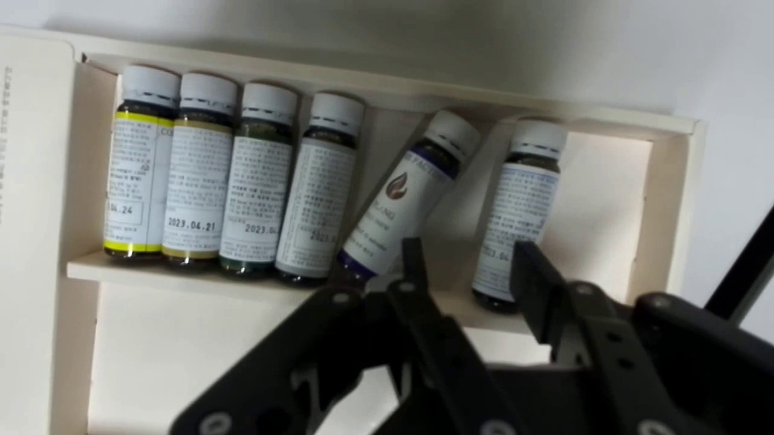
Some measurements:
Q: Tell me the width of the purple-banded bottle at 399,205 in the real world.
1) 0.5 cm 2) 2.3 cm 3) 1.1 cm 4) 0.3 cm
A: 2
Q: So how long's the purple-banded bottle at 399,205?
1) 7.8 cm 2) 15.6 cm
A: 1
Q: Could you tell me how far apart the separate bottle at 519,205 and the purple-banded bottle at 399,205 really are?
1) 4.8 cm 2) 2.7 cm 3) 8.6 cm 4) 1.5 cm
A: 1
